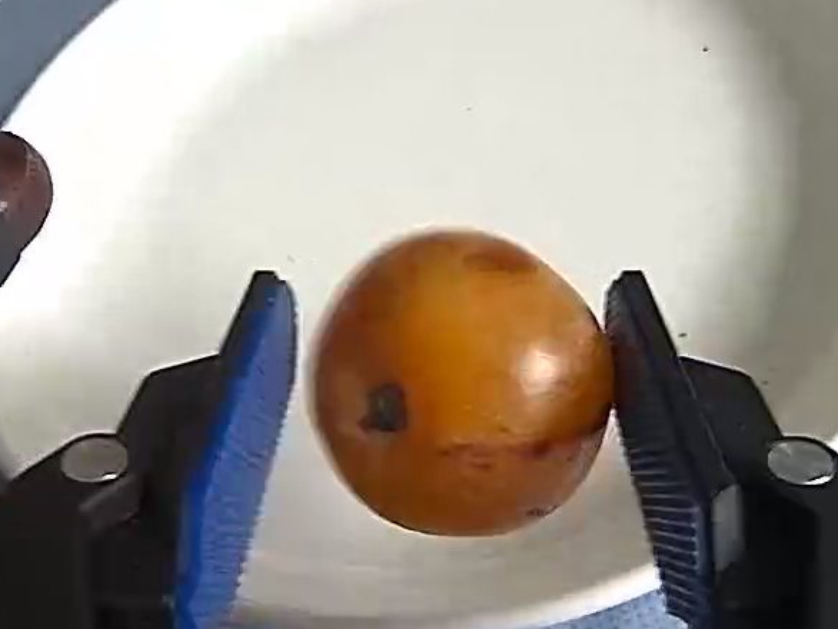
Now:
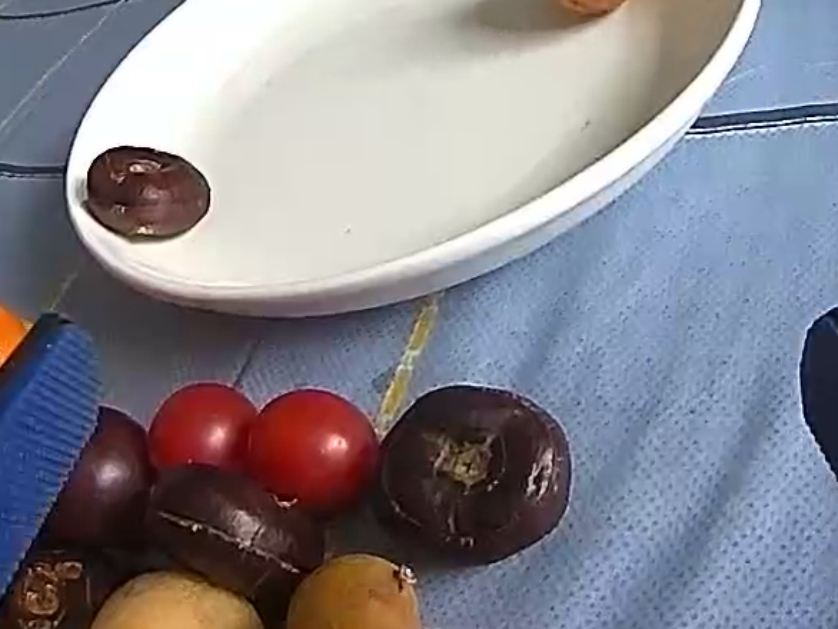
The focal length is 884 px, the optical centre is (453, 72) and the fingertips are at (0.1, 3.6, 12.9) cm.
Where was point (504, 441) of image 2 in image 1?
out of view
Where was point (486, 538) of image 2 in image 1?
out of view
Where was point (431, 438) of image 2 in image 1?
out of view
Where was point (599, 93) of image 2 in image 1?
[714, 234]
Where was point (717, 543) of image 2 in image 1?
out of view
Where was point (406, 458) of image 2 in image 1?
out of view
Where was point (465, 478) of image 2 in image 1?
out of view
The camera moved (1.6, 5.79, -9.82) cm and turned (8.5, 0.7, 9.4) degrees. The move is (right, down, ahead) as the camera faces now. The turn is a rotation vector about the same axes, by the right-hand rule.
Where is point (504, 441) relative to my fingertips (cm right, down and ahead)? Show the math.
Match in image 1: out of view, so can't triangulate
Depth by eye ~ 17.2 cm
Right of the camera ~ 1.0 cm
Down from the camera ~ 7.6 cm
From the fingertips = (right, down, depth) - fingertips = (1.0, 7.6, 17.2) - (0.1, 3.6, 12.9) = (0.9, 4.0, 4.3) cm
Between the fingers? no
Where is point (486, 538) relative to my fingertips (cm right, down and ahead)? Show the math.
Match in image 1: out of view, so can't triangulate
Depth by eye ~ 15.8 cm
Right of the camera ~ 0.7 cm
Down from the camera ~ 9.2 cm
From the fingertips = (right, down, depth) - fingertips = (0.7, 9.2, 15.8) - (0.1, 3.6, 12.9) = (0.6, 5.6, 2.9) cm
Between the fingers? no
